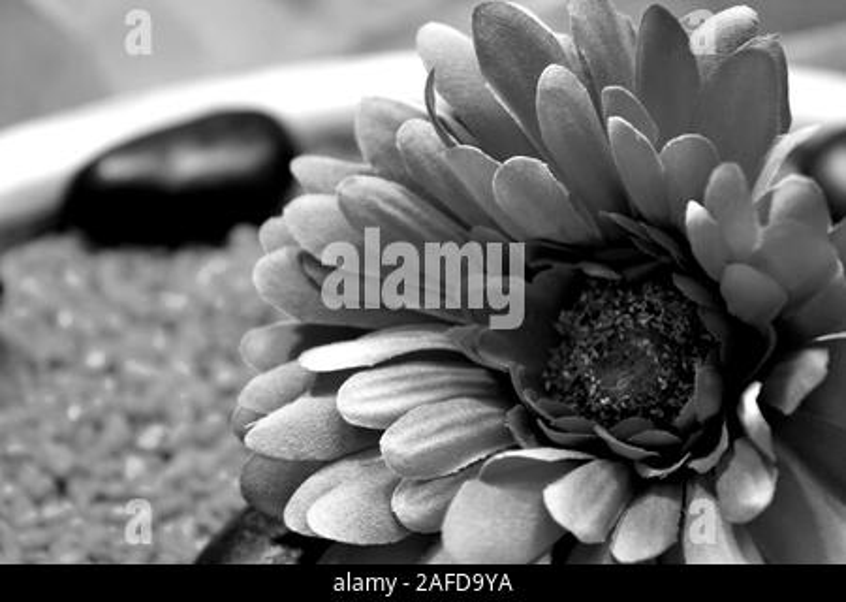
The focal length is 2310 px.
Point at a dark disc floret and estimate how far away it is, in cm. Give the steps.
Position in the image: (626, 352)
Endpoints: (546, 386), (700, 322)
Span in pixels = √((700 − 546)² + (386 − 322)²) = 167 px
True span ≈ 1.9 cm
Distance from the camera = focal length × true span ÷ span in pixels = 2310 × 1.9 ÷ 167 = 26.3 cm
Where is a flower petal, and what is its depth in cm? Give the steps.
Position in the image: (307, 294)
Endpoints: (254, 269), (423, 320)
Span in pixels = √((423 − 254)² + (320 − 269)²) = 177 px
True span ≈ 2.1 cm
Distance from the camera = focal length × true span ÷ span in pixels = 2310 × 2.1 ÷ 177 = 27.4 cm
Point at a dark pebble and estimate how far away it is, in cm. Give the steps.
Position in the image: (183, 183)
Endpoints: (62, 217), (294, 153)
Span in pixels = √((294 − 62)² + (217 − 153)²) = 241 px
True span ≈ 4.1 cm
Distance from the camera = focal length × true span ÷ span in pixels = 2310 × 4.1 ÷ 241 = 39.3 cm
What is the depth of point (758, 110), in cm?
25.0
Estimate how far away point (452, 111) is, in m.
0.267
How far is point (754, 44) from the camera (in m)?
0.249
